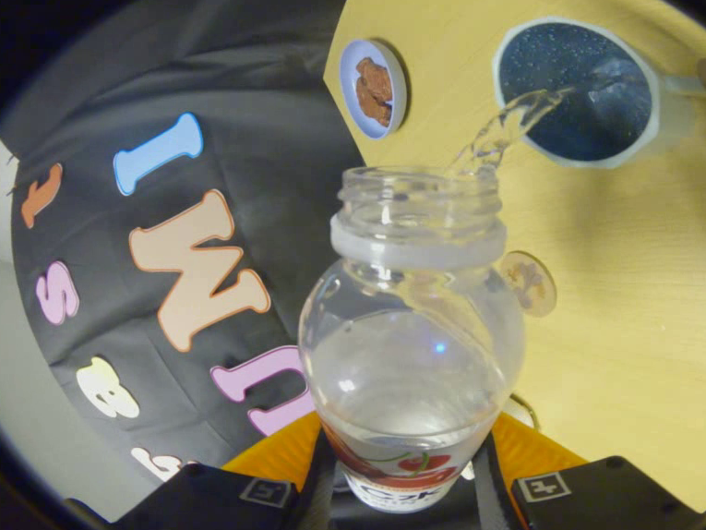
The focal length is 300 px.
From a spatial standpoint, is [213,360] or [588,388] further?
[213,360]

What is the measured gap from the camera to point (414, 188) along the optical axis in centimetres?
6.5

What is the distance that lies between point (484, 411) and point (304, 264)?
0.673 metres

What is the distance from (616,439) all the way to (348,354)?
0.413 metres

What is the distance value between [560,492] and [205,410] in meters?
0.892

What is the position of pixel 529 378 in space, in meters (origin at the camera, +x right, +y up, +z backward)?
(0.265, -0.198, -0.375)

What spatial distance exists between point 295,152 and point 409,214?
0.721 m

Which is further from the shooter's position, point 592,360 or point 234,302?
point 234,302

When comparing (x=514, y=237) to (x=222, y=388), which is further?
(x=222, y=388)

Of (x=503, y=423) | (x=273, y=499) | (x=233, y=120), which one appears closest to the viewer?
(x=273, y=499)

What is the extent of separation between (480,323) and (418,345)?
17mm

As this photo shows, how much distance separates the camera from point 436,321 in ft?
0.227

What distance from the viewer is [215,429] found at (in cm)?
69.1

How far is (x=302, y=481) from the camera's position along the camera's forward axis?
0.073 metres

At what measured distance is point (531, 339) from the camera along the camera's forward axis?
0.340m

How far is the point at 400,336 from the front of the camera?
0.070 m

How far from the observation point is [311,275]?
2.380 feet

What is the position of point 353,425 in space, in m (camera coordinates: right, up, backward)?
(-0.002, -0.052, -0.075)

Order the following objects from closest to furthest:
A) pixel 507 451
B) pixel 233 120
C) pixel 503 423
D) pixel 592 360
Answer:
pixel 507 451 → pixel 503 423 → pixel 592 360 → pixel 233 120

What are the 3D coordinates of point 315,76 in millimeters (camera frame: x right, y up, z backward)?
(-133, 590, -668)

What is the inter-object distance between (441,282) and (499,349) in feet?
0.089

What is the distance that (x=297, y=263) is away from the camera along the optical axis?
2.360 feet

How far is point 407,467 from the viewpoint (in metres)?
0.076
